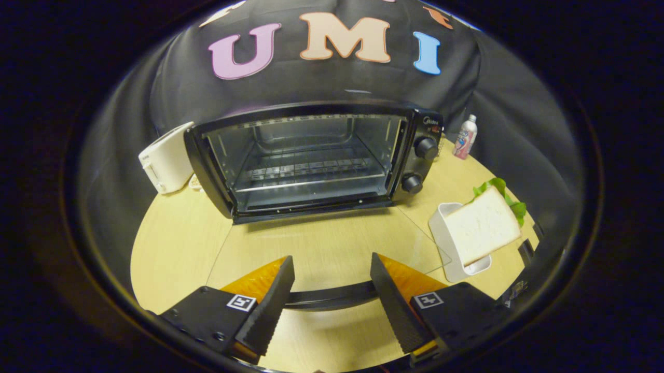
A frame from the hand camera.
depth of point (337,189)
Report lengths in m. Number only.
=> 0.275
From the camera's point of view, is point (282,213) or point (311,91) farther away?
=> point (311,91)
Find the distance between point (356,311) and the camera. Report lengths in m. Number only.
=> 0.161
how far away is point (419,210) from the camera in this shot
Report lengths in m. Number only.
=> 0.302
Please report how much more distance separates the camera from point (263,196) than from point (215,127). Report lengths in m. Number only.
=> 0.112
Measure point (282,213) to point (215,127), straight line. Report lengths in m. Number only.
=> 0.171
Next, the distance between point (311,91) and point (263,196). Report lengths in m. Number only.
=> 0.515
